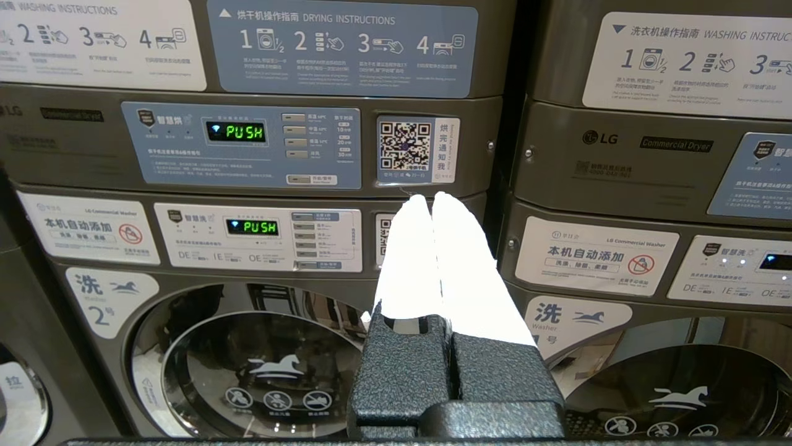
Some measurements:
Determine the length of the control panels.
27.7 cm
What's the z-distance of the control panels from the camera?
49.6 cm
